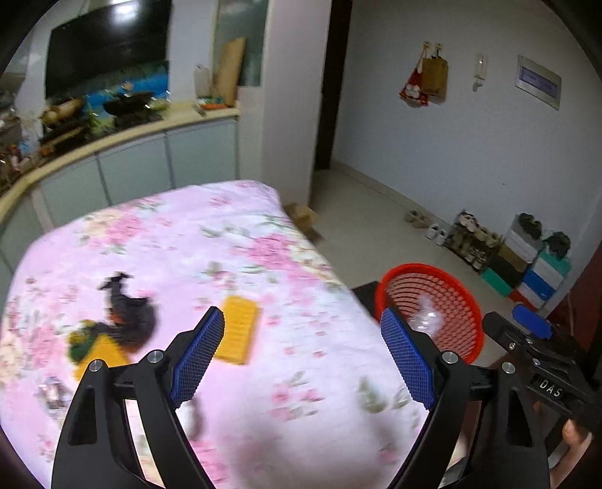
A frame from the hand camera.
The camera sees the crumpled black wrapper at pixel (x=126, y=312) at a depth of 19.1 cm.
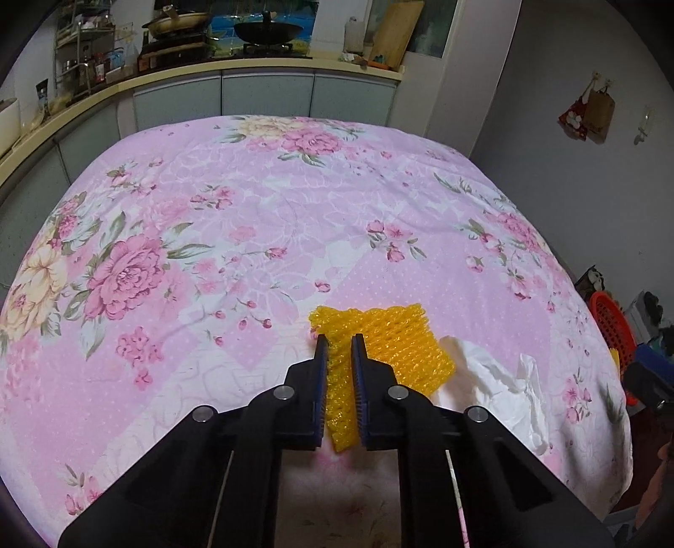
The camera sees the crumpled white tissue at pixel (x=501, y=380) at a depth of 10.6 cm.
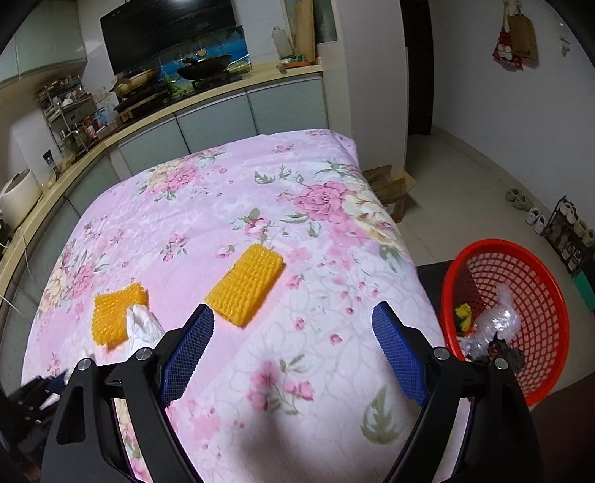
The camera sees point (x=237, y=73) at a depth of 119.7 cm.
